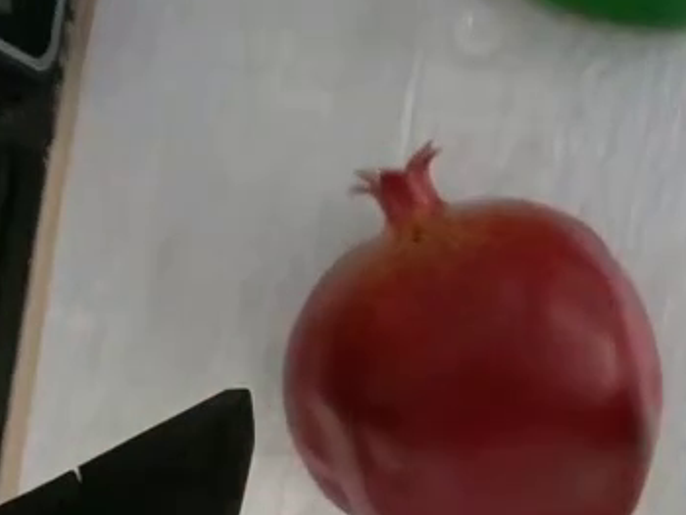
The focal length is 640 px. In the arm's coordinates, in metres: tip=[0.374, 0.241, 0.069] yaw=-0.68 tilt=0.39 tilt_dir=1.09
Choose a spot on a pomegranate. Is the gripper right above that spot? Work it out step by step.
Pomegranate: pixel (471, 382)
Where the gripper would land: (483, 417)
Gap right in the image ≈ -0.002 m
Gap up in the image ≈ 0.006 m
Image right, in the arm's axes = (cos(yaw), sin(yaw)) = (cos(-0.68), sin(-0.68)) = (0.778, -0.629)
Image up, in the arm's axes = (-sin(yaw), cos(yaw)) = (0.629, 0.778)
Move = gap right × image right + gap up × image up = -0.002 × (0.778, -0.629) + 0.006 × (0.629, 0.778) = (0.002, 0.006) m
Goal = tip + move = (0.374, 0.241) + (0.002, 0.006) = (0.376, 0.247) m
Distance to move = √(0.002² + 0.006²) = 0.006 m
Lined up (within 0.02 m)? 0.006 < 0.02, so yes
